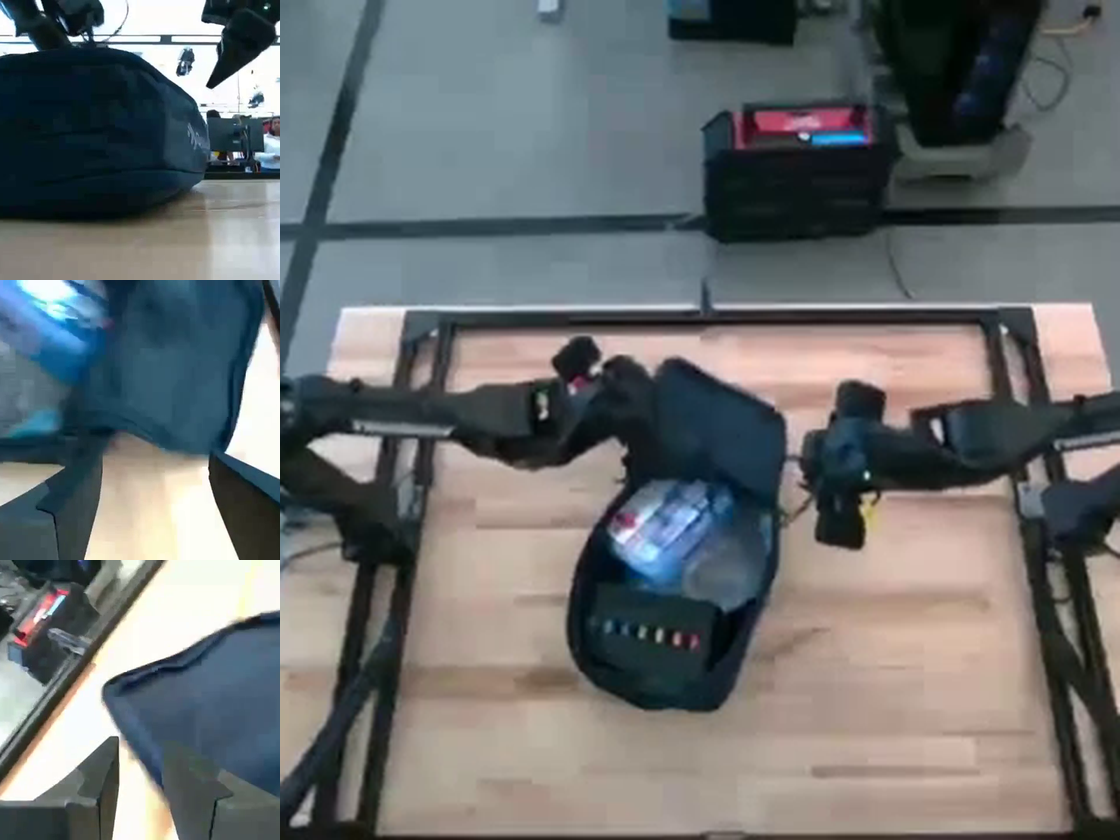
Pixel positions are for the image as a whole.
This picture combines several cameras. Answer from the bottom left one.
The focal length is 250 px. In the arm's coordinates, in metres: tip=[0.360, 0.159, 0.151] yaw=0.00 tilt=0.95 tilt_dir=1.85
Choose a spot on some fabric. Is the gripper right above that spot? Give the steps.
Fabric: at (254, 693)
Going straight down, the gripper lands at: (183, 800)
Gap right in the picture ≈ 0.080 m
Gap up in the picture ≈ 0.095 m
Picture right, in the arm's axes = (cos(yaw), sin(yaw)) = (cos(0.00), sin(0.00)) = (1.000, 0.000)
Picture up, in the arm's axes = (-sin(yaw), cos(yaw)) = (0.000, 1.000)
Move = gap right × picture right + gap up × picture up = 0.080 × (1.000, 0.000) + 0.095 × (0.000, 1.000) = (0.080, 0.095) m
Goal = tip + move = (0.360, 0.159) + (0.080, 0.095) = (0.440, 0.254) m
Distance to move = √(0.080² + 0.095²) = 0.124 m
Lined up (within 0.02 m)? 0.124 ≥ 0.02, so no
